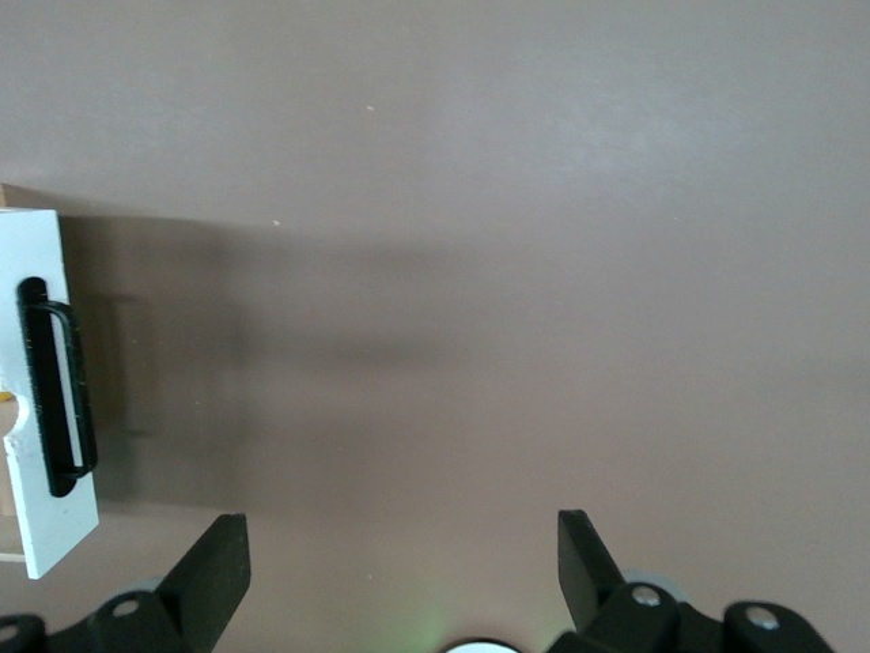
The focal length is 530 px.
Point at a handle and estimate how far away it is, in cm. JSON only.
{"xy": [37, 309], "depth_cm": 43.9}
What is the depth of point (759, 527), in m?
0.579
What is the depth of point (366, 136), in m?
0.520
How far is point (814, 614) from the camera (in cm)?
59.9
